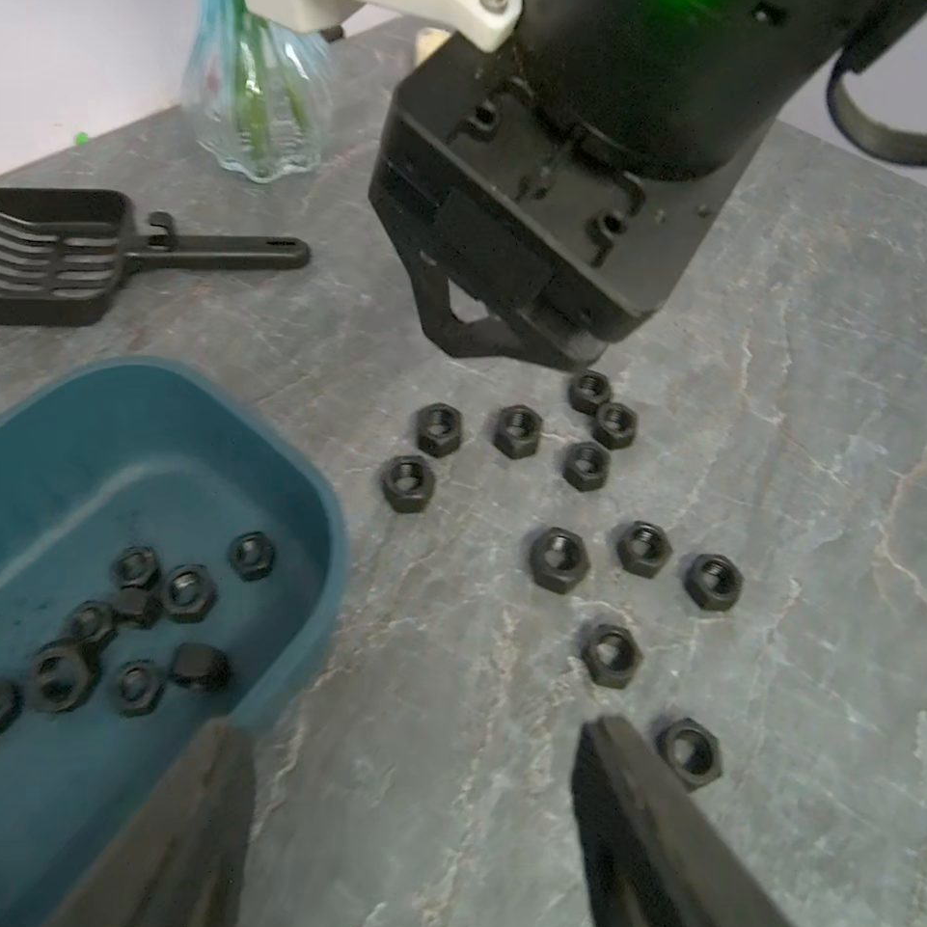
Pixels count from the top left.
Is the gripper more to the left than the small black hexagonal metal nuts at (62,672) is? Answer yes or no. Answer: no
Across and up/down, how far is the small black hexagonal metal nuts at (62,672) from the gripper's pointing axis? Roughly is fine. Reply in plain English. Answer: In gripper coordinates, pointing the fingers straight at the small black hexagonal metal nuts at (62,672) calls for a shift of 14 centimetres to the left and 13 centimetres down.
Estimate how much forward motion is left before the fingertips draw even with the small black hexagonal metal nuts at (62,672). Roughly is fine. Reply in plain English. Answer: Only counting the approach direction, the small black hexagonal metal nuts at (62,672) is forward of the fingertip plane by 12 centimetres.
